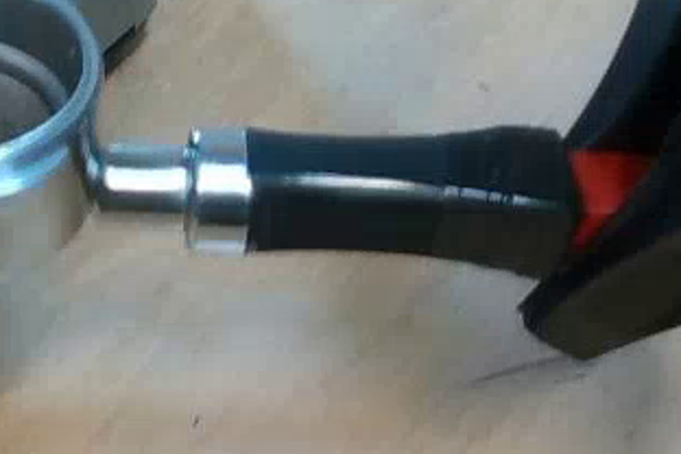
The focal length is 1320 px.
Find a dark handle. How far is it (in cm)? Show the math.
Position in the image: (490, 197)
Edge pixels: (252, 201), (577, 201)
Size in the image = 577 - 252 = 325 px
Physical size: about 6.9 cm
Distance = focal length * physical size / size in the image = 1320 * 6.9 / 325 = 28.0 cm
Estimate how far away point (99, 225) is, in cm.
41.0
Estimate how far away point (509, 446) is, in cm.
37.8
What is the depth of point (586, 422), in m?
0.39
